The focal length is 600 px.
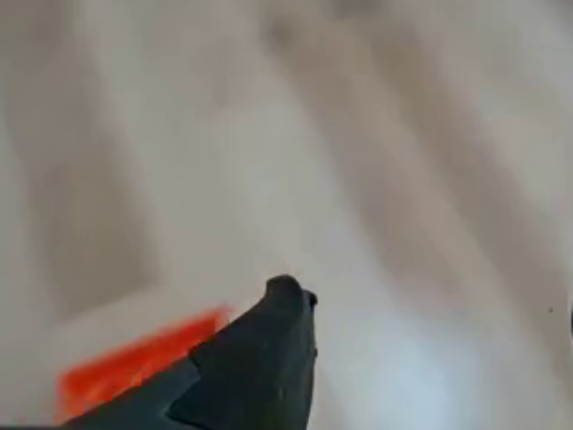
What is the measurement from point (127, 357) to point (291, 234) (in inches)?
3.37

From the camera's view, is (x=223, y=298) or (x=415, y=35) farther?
(x=415, y=35)

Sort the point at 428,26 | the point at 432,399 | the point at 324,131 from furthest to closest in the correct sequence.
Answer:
the point at 428,26 → the point at 324,131 → the point at 432,399

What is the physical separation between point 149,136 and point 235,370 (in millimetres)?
247

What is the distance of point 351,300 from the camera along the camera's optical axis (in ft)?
0.864

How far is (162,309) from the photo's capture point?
0.865 ft

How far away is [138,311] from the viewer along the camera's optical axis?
0.864 ft

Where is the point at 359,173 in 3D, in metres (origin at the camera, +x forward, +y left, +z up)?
(0.294, -0.037, 0.021)

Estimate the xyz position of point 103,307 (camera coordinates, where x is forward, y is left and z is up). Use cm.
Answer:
(26.5, 7.5, -3.9)

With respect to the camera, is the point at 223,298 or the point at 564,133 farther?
the point at 564,133

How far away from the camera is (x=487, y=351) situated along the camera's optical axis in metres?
0.250

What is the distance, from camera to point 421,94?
1.042 feet

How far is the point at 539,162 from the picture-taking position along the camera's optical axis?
0.296m

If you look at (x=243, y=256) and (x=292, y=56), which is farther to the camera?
(x=292, y=56)

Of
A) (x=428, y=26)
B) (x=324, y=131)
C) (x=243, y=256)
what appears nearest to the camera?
(x=243, y=256)

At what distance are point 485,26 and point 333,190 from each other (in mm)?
149

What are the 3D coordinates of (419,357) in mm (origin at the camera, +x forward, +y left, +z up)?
(251, -57, -61)

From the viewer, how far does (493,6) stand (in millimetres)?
350

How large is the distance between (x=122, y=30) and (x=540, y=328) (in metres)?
0.266

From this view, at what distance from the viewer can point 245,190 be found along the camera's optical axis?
0.954 feet

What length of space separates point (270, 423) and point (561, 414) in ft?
0.670

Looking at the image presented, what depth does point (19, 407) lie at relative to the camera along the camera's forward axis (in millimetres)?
247

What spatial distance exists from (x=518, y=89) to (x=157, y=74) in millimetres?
197
